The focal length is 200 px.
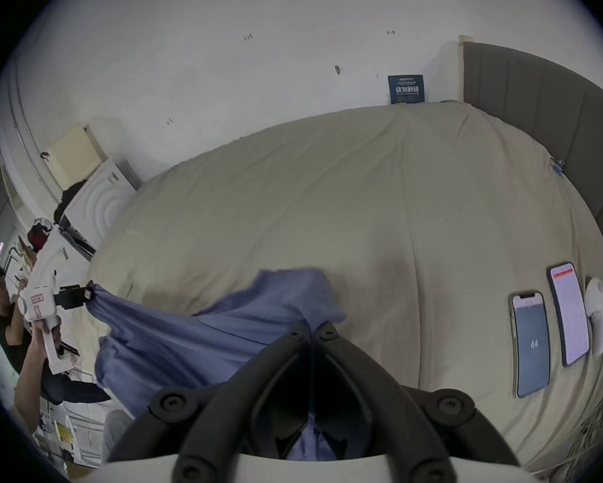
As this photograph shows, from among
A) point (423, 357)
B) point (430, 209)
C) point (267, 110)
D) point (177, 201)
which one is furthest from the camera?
point (267, 110)

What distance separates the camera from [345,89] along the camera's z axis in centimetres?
75.8

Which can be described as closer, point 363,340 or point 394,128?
point 363,340

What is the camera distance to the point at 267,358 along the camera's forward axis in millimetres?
72

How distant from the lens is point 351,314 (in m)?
0.239

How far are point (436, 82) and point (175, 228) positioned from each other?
1.296 m

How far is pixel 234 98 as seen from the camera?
2.654ft

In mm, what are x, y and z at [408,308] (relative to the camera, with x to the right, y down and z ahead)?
(132, 85, 216)

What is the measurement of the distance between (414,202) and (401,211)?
0.110 feet

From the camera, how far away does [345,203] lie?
1.183ft

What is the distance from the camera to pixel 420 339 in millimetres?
189

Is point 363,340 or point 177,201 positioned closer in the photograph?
point 363,340

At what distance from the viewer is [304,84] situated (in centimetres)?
75.4

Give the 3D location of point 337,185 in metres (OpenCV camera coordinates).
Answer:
(0.074, -0.118, 0.403)

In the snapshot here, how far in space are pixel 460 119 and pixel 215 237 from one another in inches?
31.03

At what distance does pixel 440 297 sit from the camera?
20.6 cm

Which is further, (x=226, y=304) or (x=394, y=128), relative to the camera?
(x=394, y=128)

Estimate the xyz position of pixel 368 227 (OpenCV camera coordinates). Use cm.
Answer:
(10.8, -2.3, 31.1)

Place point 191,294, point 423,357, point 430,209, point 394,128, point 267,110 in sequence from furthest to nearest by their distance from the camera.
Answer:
point 267,110, point 394,128, point 191,294, point 430,209, point 423,357

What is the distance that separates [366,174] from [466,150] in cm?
26.6

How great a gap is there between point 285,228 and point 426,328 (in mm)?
287

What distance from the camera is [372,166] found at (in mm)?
405

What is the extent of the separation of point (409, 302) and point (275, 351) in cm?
20.6
